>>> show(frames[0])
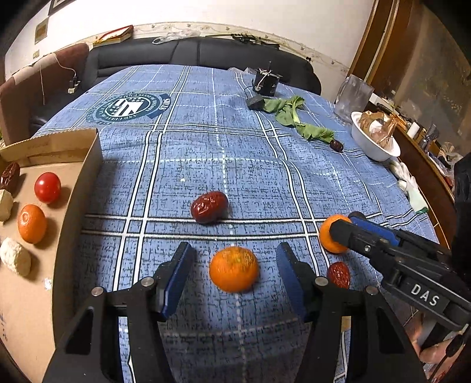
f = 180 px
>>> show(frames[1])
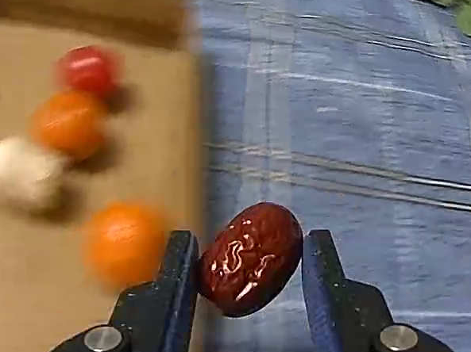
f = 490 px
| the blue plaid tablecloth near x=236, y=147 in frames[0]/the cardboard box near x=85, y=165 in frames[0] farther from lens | the blue plaid tablecloth |
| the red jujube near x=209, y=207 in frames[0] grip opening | 31 mm |
